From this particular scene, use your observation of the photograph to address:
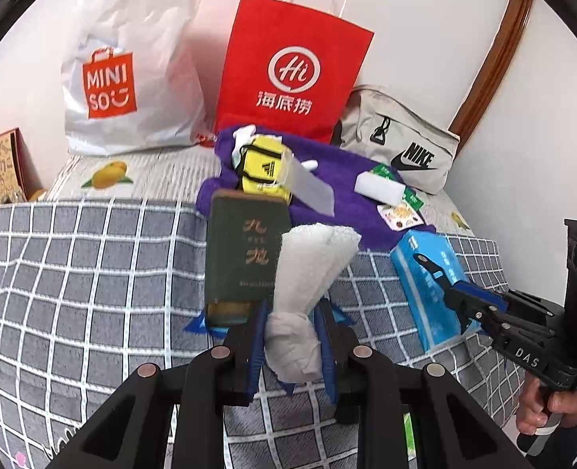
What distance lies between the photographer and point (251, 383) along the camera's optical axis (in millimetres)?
68

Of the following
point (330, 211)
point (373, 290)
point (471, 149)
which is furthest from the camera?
point (471, 149)

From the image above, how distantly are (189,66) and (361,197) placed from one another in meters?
0.356

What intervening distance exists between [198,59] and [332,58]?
0.842 feet

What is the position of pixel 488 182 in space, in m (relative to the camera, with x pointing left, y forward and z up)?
(-0.620, 0.556, 0.169)

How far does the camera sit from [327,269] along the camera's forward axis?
0.122m

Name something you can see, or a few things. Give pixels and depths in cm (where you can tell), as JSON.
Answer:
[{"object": "bed", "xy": [95, 270], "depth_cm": 19.3}, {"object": "yellow pouch", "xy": [262, 170], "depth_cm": 31.4}, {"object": "rolled white towel", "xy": [310, 286], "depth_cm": 11.6}, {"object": "beige cloth bag", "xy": [397, 143], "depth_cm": 44.9}, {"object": "stiff red paper bag", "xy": [294, 67], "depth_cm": 33.3}, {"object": "blue tissue pack", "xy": [433, 286]}]

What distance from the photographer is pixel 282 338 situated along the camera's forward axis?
100mm

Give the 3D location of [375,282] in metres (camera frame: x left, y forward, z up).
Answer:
(-0.112, 0.297, -0.062)

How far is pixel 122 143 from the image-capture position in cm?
29.5

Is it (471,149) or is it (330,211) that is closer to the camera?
(330,211)

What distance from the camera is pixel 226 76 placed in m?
0.332

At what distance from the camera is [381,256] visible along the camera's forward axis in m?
0.329

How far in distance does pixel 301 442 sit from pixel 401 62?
2.400ft

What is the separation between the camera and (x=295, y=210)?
0.922 feet

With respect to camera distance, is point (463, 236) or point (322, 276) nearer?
point (322, 276)

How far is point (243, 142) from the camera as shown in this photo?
330 millimetres

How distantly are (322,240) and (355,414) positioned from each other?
0.177 metres
